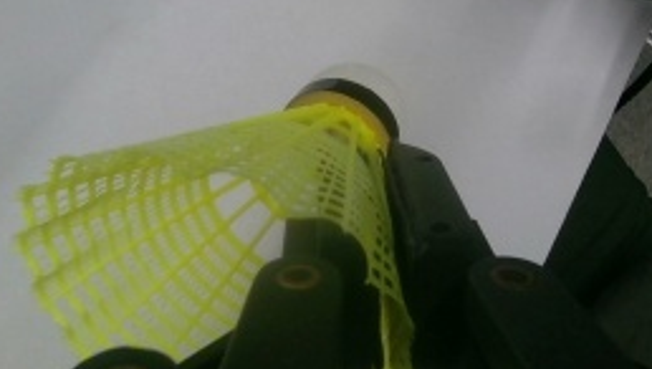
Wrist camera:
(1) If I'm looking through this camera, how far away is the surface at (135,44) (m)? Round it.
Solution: About 0.26 m.
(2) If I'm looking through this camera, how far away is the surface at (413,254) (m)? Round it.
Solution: About 0.08 m.
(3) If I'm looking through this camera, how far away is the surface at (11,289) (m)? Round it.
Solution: About 0.23 m.
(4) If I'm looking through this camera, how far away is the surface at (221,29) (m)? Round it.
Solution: About 0.27 m.
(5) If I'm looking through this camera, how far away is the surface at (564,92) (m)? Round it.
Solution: About 0.34 m.
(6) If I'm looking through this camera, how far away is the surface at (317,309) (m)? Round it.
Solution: About 0.07 m.
